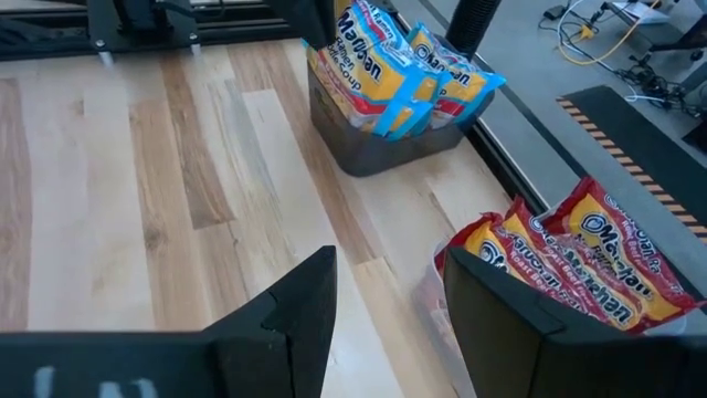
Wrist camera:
Query: Approach-axis distance from fingertips to the packet at pixel (588, 217), please. (Unit: centimetres)
Result: approximately 21.1 cm
Query: Work out how far left or right the packet at pixel (588, 217) is from the claw. (Unit: centimetres)
Result: right by 20.4 cm
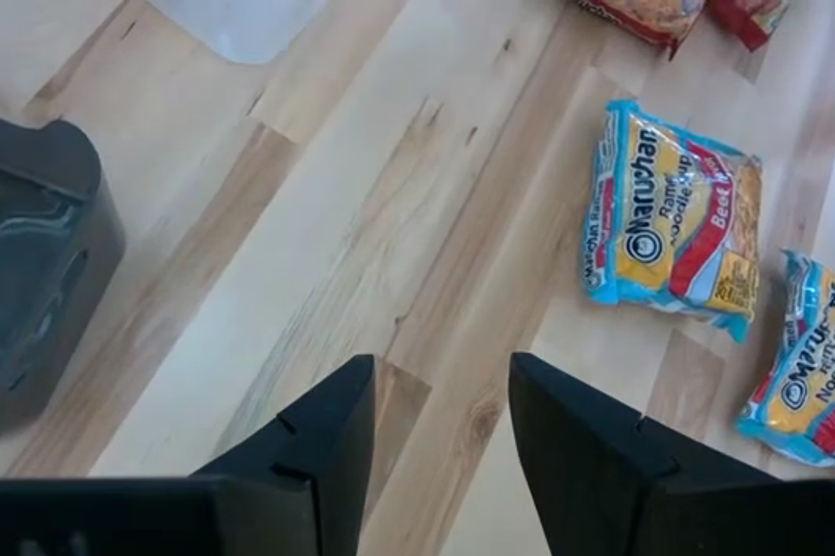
Query: Approach-axis distance from fingertips to the packet at pixel (818, 410), please. (Unit: centimetres)
Result: approximately 18.3 cm
Query: Work out how far left or right the packet at pixel (818, 410) is from the claw. (Unit: centimetres)
Result: right by 26.3 cm
